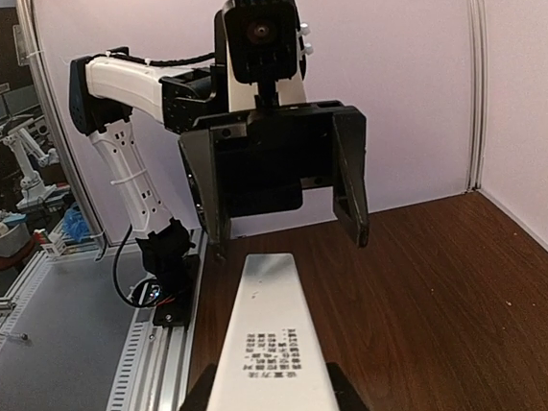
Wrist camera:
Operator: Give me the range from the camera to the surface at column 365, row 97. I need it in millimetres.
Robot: 677
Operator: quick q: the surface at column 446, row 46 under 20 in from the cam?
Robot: No
